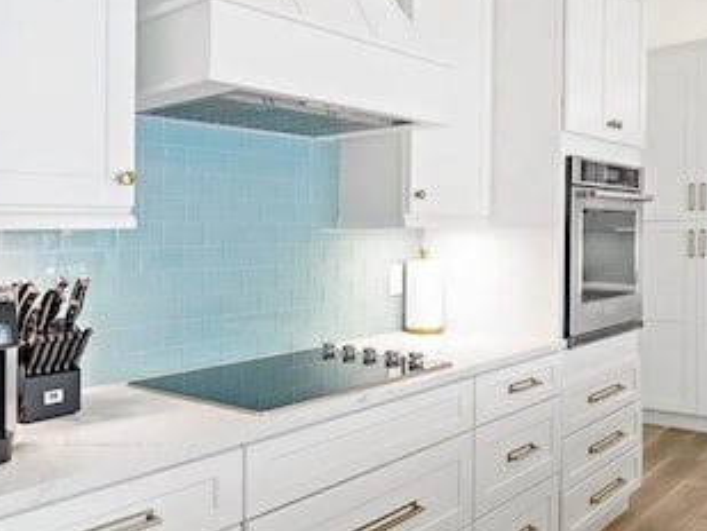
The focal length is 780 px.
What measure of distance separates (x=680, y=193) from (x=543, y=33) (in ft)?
8.34

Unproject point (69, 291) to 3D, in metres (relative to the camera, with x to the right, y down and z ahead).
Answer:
(-0.72, 0.07, 1.96)

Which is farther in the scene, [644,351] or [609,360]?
[644,351]

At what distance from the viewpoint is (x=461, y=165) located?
287 centimetres

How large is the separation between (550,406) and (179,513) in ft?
5.53

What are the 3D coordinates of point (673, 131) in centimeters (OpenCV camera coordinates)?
(203, -84, 506)

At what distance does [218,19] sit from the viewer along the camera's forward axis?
1701 mm

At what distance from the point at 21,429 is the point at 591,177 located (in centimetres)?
229

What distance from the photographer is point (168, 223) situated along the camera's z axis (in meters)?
2.21

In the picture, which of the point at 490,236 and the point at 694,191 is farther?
the point at 694,191

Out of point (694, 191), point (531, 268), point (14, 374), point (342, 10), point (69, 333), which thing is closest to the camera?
point (14, 374)

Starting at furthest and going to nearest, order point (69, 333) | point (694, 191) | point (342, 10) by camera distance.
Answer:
point (694, 191)
point (342, 10)
point (69, 333)

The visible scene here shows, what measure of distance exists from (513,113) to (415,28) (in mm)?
721

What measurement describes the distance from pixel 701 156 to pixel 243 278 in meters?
3.60

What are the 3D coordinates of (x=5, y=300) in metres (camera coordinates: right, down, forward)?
(-0.64, 0.07, 1.42)

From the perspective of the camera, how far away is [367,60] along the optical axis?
2.04 meters

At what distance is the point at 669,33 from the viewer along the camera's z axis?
5570 millimetres

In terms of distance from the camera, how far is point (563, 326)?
2.92 metres

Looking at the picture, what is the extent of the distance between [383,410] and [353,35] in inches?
37.6

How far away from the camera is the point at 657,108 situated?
511cm

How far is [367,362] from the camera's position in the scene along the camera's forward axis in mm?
2323

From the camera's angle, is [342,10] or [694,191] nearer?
[342,10]

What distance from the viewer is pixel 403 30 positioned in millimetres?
2222
